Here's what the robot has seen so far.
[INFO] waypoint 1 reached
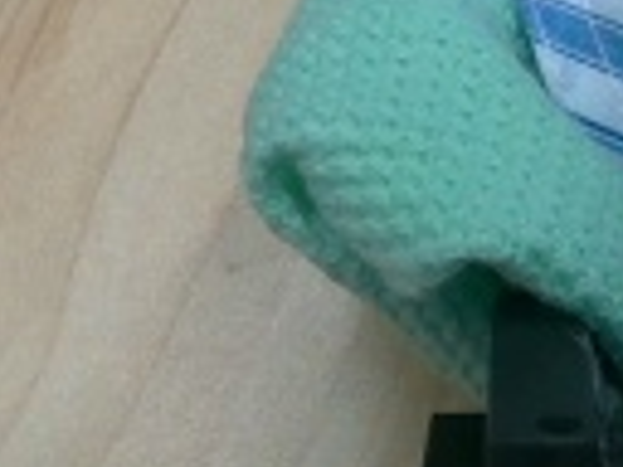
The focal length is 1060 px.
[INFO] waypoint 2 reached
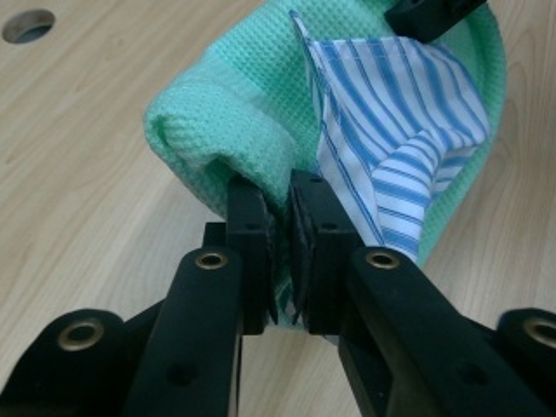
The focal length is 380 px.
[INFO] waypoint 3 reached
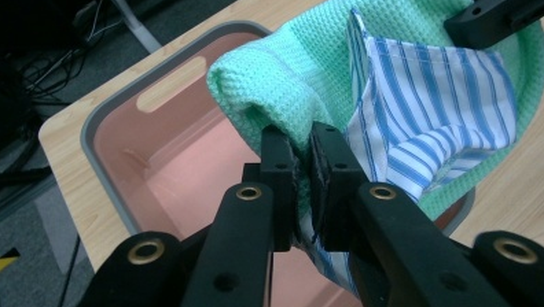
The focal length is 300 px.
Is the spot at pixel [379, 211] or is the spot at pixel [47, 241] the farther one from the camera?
the spot at pixel [47, 241]
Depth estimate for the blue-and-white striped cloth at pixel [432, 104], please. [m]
0.121 m
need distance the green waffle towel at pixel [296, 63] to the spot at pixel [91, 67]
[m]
1.775 m
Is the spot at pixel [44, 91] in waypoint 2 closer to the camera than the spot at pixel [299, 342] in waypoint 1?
no
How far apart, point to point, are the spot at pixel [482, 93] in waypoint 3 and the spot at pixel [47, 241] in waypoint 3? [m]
1.360 m
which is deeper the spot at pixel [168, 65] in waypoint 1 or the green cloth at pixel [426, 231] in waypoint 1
the spot at pixel [168, 65] in waypoint 1
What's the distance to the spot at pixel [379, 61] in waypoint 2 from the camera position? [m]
0.132 m
